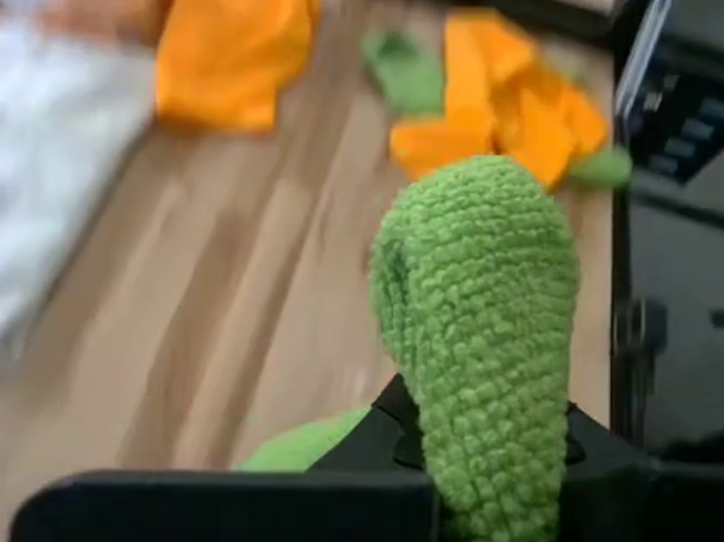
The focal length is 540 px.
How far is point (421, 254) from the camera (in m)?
0.068
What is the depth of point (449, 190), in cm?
7.2
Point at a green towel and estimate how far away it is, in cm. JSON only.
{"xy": [476, 260], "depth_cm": 6.6}
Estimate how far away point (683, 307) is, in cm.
172.9
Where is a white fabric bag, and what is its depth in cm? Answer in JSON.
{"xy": [9, 127], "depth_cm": 47.0}
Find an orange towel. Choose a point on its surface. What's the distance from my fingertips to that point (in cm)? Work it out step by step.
Where the fingertips would meet: pixel (460, 367), depth ≈ 11.0 cm
Orange towel: pixel (242, 25), depth ≈ 58.5 cm
Forward = object depth - fingertip depth = 58.5 - 11.0 = 47.5 cm
Right of the fingertips ≈ -19.3 cm
Down from the fingertips ≈ -28.9 cm
Total distance = sqrt(forward^2 + right^2 + down^2) = sqrt(47.5^2 + (-19.3)^2 + (-28.9)^2) = 58.9 cm
